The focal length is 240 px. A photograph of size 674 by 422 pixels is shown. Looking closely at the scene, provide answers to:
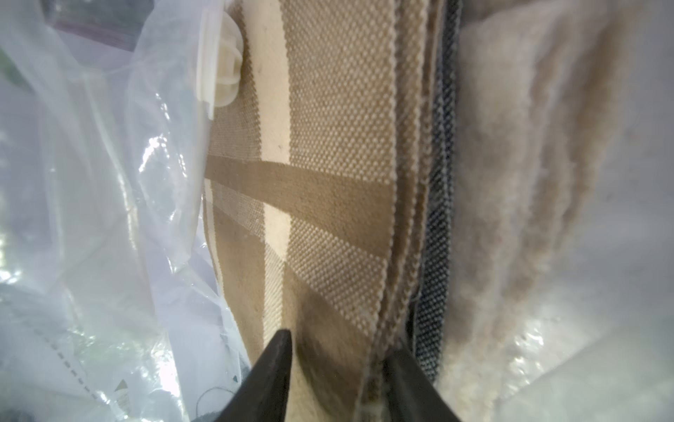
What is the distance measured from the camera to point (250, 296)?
0.167 metres

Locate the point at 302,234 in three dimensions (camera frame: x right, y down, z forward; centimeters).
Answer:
(-1.4, 1.1, 10.5)

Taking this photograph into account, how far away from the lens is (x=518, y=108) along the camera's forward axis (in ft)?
0.212

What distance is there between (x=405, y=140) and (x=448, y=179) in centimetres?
2.5

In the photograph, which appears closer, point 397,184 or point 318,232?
point 397,184

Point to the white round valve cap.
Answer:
(222, 65)

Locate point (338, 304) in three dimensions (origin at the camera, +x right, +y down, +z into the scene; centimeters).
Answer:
(0.2, 3.3, 8.6)

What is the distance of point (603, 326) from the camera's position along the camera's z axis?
76 millimetres

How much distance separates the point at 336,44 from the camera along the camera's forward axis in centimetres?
7.5

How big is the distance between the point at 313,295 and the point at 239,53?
115 mm

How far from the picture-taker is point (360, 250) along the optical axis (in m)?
0.079

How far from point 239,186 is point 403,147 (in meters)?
0.122

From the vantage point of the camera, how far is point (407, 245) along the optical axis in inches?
2.84

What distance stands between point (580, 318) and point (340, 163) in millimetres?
95

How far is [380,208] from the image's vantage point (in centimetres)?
7.3

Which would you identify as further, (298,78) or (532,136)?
(298,78)

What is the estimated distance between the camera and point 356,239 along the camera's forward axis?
8.0 centimetres
